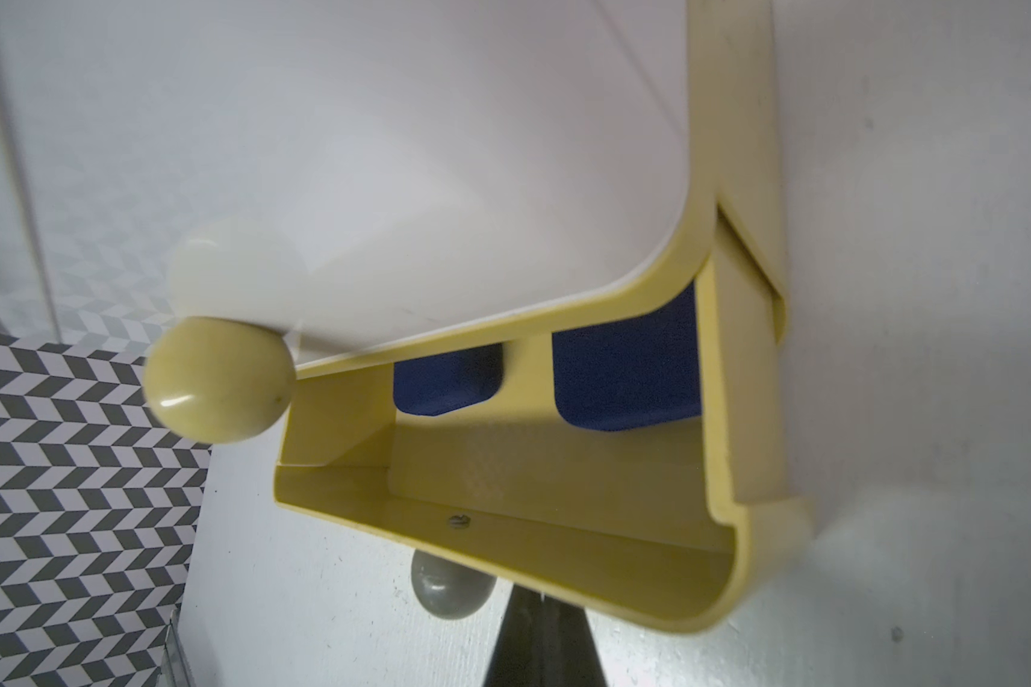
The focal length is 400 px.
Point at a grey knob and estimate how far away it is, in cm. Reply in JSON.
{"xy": [462, 589], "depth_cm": 13.2}
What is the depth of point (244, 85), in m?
0.04
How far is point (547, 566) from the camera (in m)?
0.10
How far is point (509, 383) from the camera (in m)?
0.17
